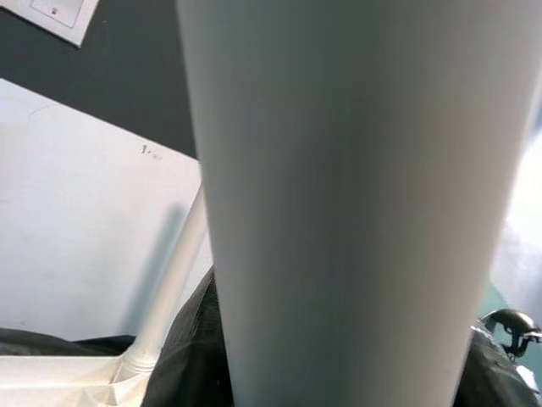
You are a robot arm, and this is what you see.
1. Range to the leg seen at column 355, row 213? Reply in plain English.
Approximately 52 millimeters.
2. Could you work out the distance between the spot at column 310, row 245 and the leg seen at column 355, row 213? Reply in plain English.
approx 8 millimeters
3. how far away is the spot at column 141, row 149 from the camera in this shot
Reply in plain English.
565 millimeters or so.
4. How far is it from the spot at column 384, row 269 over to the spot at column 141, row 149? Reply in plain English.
Best guess: 570 millimeters.
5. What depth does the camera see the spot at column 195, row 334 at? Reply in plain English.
Maybe 64 millimeters.
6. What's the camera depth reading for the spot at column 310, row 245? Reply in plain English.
53 millimeters.
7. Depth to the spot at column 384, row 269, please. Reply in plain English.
55 millimeters.
